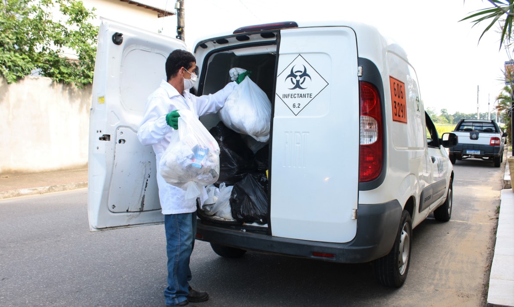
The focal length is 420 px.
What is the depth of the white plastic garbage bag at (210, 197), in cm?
383.4
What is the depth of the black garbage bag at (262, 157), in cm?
414.1
